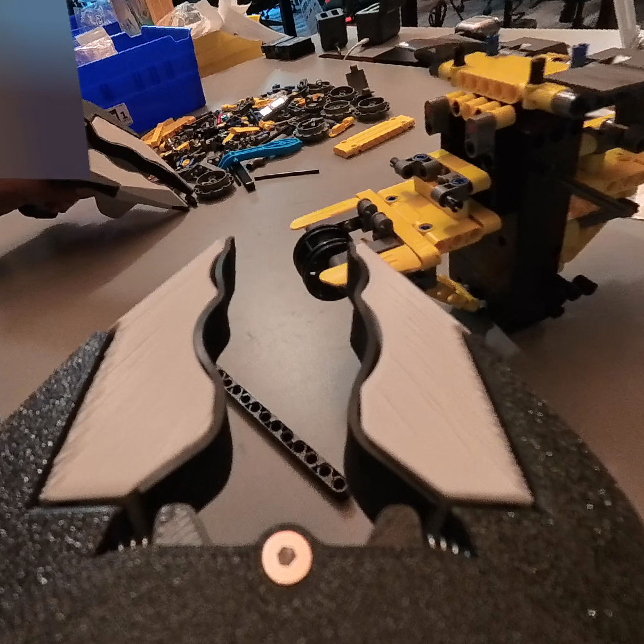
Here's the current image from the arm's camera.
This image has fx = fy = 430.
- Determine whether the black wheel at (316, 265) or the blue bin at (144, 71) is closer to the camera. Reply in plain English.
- Comparing the black wheel at (316, 265) with the blue bin at (144, 71), the nearer to the camera is the black wheel.
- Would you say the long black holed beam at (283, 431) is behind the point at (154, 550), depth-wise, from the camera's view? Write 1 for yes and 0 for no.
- 1
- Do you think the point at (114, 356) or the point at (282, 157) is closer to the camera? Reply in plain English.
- For the point at (114, 356) versus the point at (282, 157), closer to the camera is the point at (114, 356).
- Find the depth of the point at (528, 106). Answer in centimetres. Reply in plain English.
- The picture puts the point at (528, 106) at a depth of 15.3 cm.
